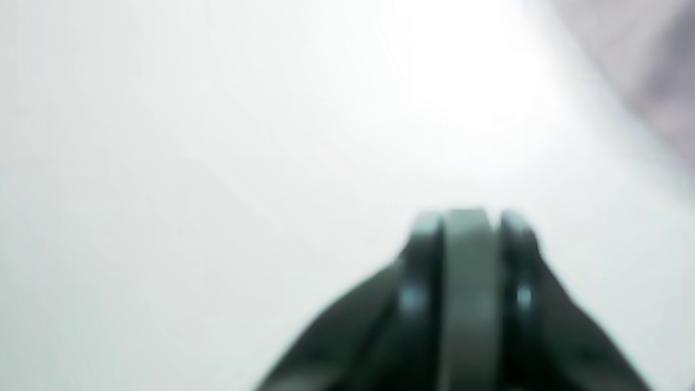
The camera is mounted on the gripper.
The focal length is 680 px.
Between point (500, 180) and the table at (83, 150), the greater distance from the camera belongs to the table at (83, 150).
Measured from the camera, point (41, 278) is 271mm away.
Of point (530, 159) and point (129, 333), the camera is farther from point (129, 333).
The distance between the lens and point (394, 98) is 227mm.
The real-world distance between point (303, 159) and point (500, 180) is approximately 68mm.
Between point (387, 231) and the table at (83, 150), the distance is 122mm.
